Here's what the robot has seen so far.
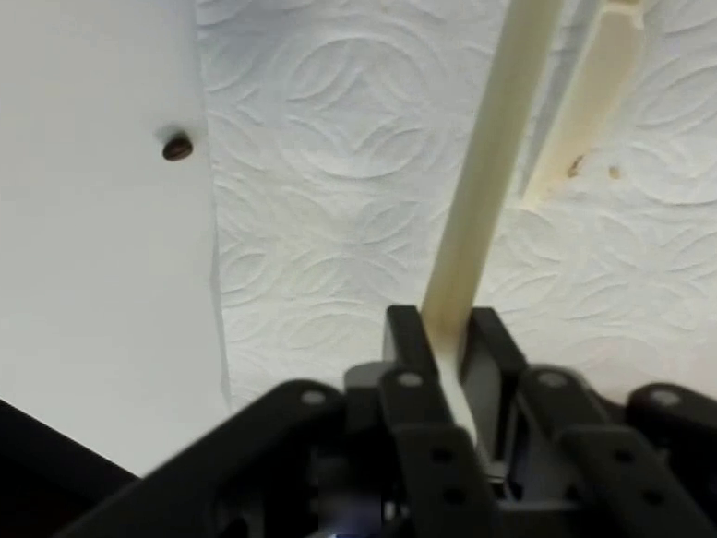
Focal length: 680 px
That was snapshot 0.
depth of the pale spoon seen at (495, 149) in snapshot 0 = 154mm
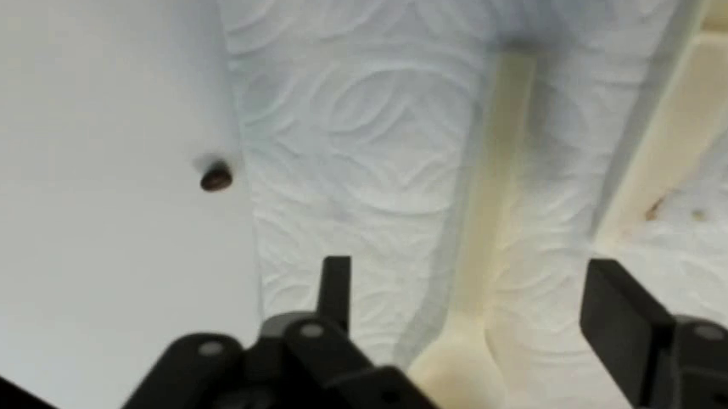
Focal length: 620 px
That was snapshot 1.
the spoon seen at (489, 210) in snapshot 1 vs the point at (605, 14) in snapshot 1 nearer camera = the point at (605, 14) in snapshot 1
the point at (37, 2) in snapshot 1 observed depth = 164mm
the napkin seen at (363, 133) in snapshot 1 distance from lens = 171mm
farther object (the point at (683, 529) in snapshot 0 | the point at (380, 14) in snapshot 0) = the point at (380, 14) in snapshot 0
